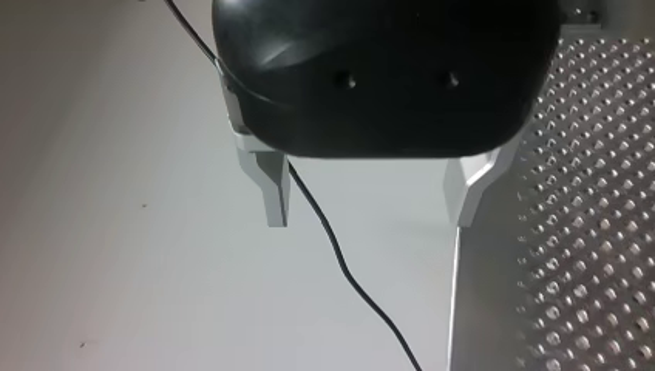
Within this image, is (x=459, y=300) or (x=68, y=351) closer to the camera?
(x=459, y=300)

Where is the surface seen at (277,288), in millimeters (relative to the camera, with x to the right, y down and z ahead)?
(-136, 216, 1148)

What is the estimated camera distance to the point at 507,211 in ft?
1.351

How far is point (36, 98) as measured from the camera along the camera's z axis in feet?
5.547

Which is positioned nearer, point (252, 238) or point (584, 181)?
point (584, 181)

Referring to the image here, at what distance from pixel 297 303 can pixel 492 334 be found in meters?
0.796

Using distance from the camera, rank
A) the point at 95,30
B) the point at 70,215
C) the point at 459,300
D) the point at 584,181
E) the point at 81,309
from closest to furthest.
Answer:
the point at 459,300 < the point at 584,181 < the point at 81,309 < the point at 70,215 < the point at 95,30

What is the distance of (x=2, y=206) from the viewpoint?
1.461 meters

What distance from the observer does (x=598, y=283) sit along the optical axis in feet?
1.204

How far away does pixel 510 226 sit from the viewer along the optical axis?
1.326 ft

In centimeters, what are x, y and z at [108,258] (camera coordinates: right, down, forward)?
(-61.3, 16.1, 129.1)

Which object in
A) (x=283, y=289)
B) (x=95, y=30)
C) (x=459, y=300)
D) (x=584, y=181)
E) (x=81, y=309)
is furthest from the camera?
(x=95, y=30)

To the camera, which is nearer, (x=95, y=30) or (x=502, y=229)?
(x=502, y=229)

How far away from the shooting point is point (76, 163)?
4.910 ft

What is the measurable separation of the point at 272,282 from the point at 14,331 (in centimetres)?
70.7

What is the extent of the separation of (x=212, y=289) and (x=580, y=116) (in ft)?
3.156

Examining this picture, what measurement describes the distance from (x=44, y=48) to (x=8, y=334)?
1152 mm

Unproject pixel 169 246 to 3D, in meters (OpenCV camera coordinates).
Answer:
(-0.443, 0.125, 1.272)

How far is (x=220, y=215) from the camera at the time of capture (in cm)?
128.8

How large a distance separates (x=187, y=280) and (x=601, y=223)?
1031 mm

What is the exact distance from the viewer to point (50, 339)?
1202 mm

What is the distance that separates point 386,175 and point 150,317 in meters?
0.687

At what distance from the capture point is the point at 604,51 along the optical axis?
47.6cm
